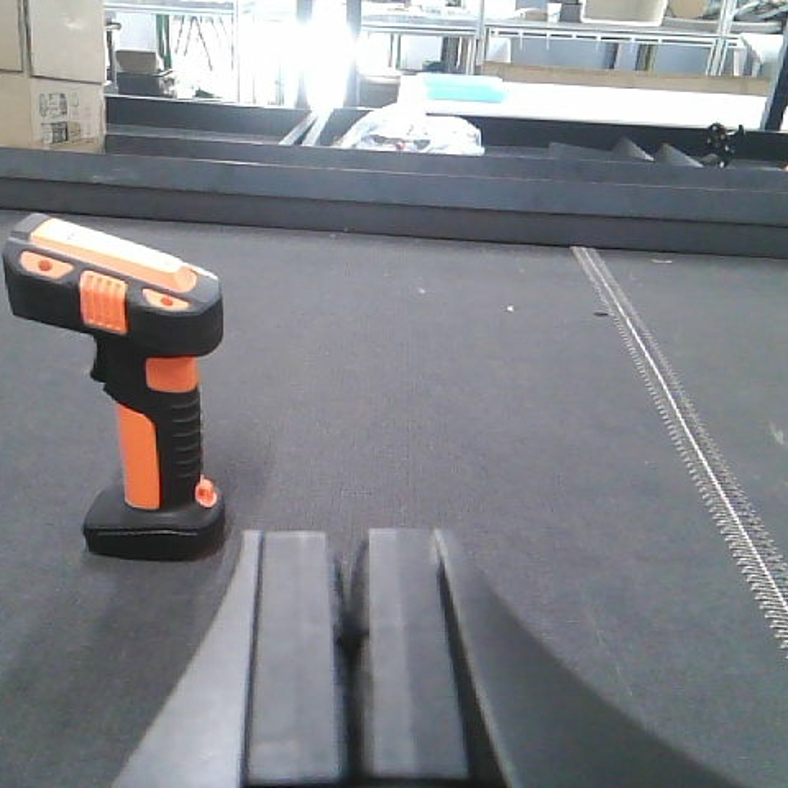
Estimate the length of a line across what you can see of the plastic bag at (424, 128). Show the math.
True size ≈ 26.7 cm
Edges: (353, 125), (479, 132)
Size in the image = √((479 - 353)² + (132 - 125)²) = 126 px
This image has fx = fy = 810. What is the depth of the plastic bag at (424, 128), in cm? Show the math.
Depth = focal length × true size / size in the image = 810 × 26.7 / 126 = 171.6 cm
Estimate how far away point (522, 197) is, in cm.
97.1
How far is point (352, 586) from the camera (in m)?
0.102
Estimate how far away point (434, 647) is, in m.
0.089
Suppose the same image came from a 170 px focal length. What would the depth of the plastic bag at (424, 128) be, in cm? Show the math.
Depth = focal length × true size / size in the image = 170 × 26.7 / 126 = 36.0 cm
